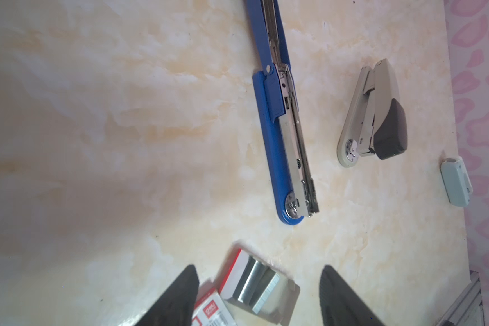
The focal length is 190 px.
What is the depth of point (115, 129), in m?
0.136
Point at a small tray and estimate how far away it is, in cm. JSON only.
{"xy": [258, 289], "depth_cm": 17.5}
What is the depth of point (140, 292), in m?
0.138
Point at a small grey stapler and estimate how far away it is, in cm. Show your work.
Pixel: (456, 180)
Endpoints: (449, 157), (464, 207)
Span in pixels = √((464 − 449)² + (207 − 157)²) = 52 px
Actual span ≈ 10.8 cm
Distance from the camera = focal length × actual span / span in pixels = 190 × 10.8 / 52 = 39.5 cm
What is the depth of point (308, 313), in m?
0.213
